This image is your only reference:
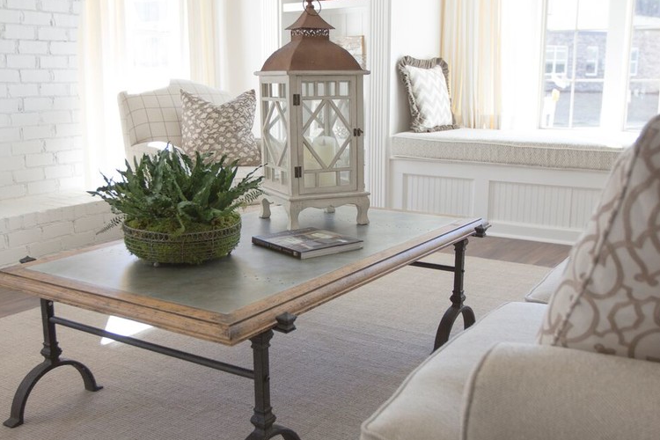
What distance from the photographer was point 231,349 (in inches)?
102

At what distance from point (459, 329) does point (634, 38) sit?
105 inches

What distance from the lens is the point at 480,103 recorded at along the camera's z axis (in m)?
4.95

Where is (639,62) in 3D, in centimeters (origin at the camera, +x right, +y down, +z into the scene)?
(186, -95, 462)

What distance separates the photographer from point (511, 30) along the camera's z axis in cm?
487

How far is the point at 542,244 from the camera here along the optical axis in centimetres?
426

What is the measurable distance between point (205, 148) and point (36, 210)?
36.4 inches

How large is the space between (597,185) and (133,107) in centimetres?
256

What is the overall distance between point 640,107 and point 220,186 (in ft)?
11.5

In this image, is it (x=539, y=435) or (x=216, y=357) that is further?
(x=216, y=357)

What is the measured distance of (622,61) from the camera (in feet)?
15.2

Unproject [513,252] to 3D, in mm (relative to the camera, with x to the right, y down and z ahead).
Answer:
(983, 173, 4073)

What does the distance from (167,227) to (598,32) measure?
3669mm

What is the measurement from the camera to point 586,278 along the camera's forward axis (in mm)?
1039

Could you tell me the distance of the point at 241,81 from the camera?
5293mm

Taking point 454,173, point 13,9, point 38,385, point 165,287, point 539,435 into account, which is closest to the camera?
point 539,435

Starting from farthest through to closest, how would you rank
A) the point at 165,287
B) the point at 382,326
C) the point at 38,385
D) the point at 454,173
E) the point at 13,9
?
the point at 454,173
the point at 13,9
the point at 382,326
the point at 38,385
the point at 165,287

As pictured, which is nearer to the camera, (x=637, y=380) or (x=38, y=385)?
(x=637, y=380)

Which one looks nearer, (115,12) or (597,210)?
(597,210)

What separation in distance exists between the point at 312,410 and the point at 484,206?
258cm

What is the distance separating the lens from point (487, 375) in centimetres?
103

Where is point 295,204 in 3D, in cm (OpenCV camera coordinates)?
(-11, -5, 232)

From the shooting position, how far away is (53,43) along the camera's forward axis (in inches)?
158
